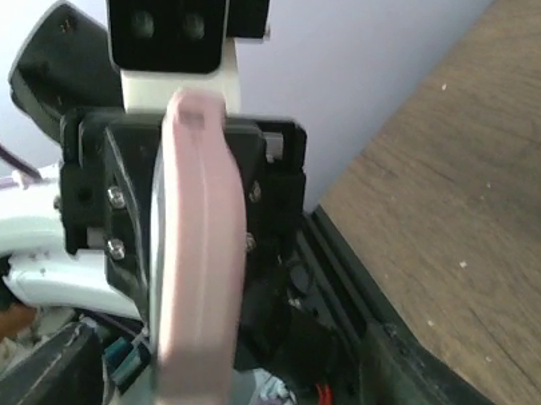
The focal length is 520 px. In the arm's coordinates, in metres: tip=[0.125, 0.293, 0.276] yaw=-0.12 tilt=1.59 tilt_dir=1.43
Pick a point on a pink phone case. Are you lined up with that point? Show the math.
Pink phone case: pixel (203, 190)
Spot straight below the gripper: (231, 355)
Gap right in the picture ≈ 0.018 m, ignoring height (the point only appears left of the landing spot because of the viewpoint)
Gap up in the picture ≈ 0.012 m
Picture right, in the arm's axes = (cos(yaw), sin(yaw)) = (cos(-0.12), sin(-0.12)) = (0.993, -0.120)
Picture up, in the arm's axes = (-sin(yaw), cos(yaw)) = (0.120, 0.993)
Move = gap right × picture right + gap up × picture up = 0.018 × (0.993, -0.120) + 0.012 × (0.120, 0.993) = (0.019, 0.010) m
Target = tip + move = (0.125, 0.293) + (0.019, 0.010) = (0.144, 0.303) m
Distance to move = √(0.019² + 0.010²) = 0.021 m
Lined up (within 0.02 m)? 0.021 ≥ 0.02, so no
